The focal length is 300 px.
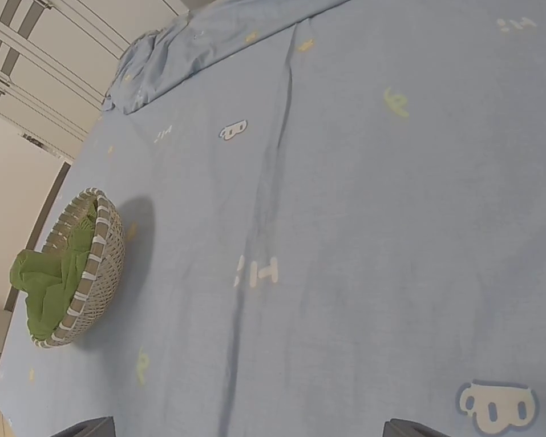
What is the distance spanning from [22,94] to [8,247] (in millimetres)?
1820

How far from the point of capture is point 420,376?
0.172 meters

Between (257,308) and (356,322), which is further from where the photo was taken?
(257,308)

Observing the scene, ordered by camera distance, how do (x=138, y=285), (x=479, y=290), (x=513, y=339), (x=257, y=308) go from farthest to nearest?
(x=138, y=285)
(x=257, y=308)
(x=479, y=290)
(x=513, y=339)

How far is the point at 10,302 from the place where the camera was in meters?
2.226

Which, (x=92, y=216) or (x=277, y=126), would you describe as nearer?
(x=277, y=126)

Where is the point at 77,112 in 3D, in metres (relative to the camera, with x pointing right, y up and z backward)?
(-1.167, 0.703, -1.583)

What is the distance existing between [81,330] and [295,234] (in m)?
0.333

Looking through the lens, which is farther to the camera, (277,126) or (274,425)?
(277,126)

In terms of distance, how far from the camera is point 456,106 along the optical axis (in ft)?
0.878

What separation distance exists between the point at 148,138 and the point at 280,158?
1.363 feet

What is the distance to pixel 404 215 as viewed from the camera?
9.47 inches

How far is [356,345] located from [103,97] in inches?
71.00

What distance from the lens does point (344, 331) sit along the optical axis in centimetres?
21.5

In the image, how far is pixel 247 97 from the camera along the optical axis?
47.7 cm

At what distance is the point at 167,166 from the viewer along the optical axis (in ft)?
1.660

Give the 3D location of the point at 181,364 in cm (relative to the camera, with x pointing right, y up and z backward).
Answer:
(-9.7, -15.3, -27.6)

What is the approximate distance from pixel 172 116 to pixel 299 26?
1.029 ft

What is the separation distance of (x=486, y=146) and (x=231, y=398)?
0.318 m

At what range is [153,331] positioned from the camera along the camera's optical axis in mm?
323

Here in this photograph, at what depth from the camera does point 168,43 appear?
0.810 metres

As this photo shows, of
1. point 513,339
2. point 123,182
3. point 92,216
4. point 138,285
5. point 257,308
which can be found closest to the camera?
point 513,339

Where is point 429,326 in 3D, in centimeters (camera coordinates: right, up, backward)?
(11.2, -7.1, -18.7)
